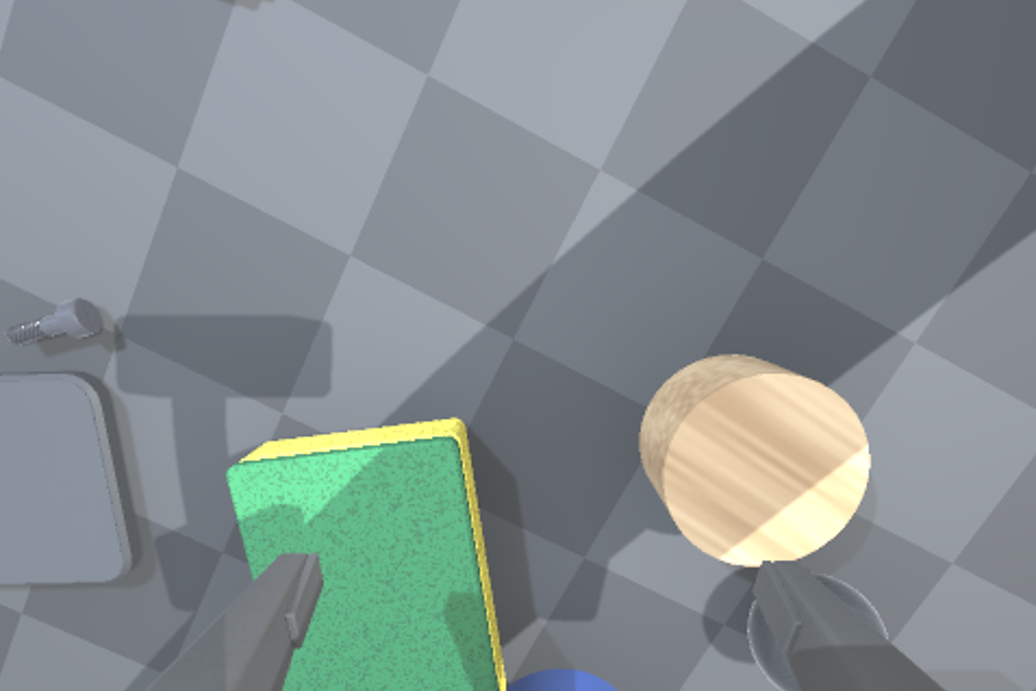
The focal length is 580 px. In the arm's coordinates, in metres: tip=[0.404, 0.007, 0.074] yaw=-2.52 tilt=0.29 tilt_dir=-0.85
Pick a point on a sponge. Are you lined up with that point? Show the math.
Sponge: pixel (383, 589)
Spot straight below the gripper: (533, 466)
Error right in the image ≈ -0.045 m
Error up in the image ≈ -0.032 m
Image right, in the arm's axes = (cos(yaw), sin(yaw)) = (cos(-2.52), sin(-2.52)) = (-0.813, -0.582)
Image up, in the arm's axes = (-sin(yaw), cos(yaw)) = (0.582, -0.813)
Move = error right * image right + error up * image up = -0.045 * (-0.813, -0.582) + (-0.032) * (0.582, -0.813) = (0.018, 0.052) m
Goal = tip + move = (0.404, 0.007) + (0.018, 0.052) = (0.422, 0.059) m
Distance to move = sqrt(0.018^2 + 0.052^2) = 0.055 m
Lined up (within 0.02 m)? 0.055 >= 0.02, so no
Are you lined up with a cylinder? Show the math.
Cylinder: pixel (754, 459)
Spot straight below the gripper: (533, 466)
Error right in the image ≈ 0.059 m
Error up in the image ≈ 0.015 m
Image right, in the arm's axes = (cos(yaw), sin(yaw)) = (cos(-2.52), sin(-2.52)) = (-0.813, -0.582)
Image up, in the arm's axes = (-sin(yaw), cos(yaw)) = (0.582, -0.813)
Move = error right * image right + error up * image up = 0.059 * (-0.813, -0.582) + 0.015 * (0.582, -0.813) = (-0.039, -0.047) m
Goal = tip + move = (0.404, 0.007) + (-0.039, -0.047) = (0.365, -0.040) m
Distance to move = sqrt((-0.039)^2 + (-0.047)^2) = 0.061 m
Lined up (within 0.02 m)? 0.061 >= 0.02, so no
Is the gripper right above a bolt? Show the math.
Bolt: pixel (68, 320)
Spot straight below the gripper: (533, 466)
Error right in the image ≈ -0.141 m
Error up in the image ≈ 0.047 m
Image right, in the arm's axes = (cos(yaw), sin(yaw)) = (cos(-2.52), sin(-2.52)) = (-0.813, -0.582)
Image up, in the arm's axes = (-sin(yaw), cos(yaw)) = (0.582, -0.813)
Move = error right * image right + error up * image up = -0.141 * (-0.813, -0.582) + 0.047 * (0.582, -0.813) = (0.142, 0.044) m
Goal = tip + move = (0.404, 0.007) + (0.142, 0.044) = (0.546, 0.051) m
Distance to move = sqrt(0.142^2 + 0.044^2) = 0.149 m
Lined up (within 0.02 m)? 0.149 >= 0.02, so no
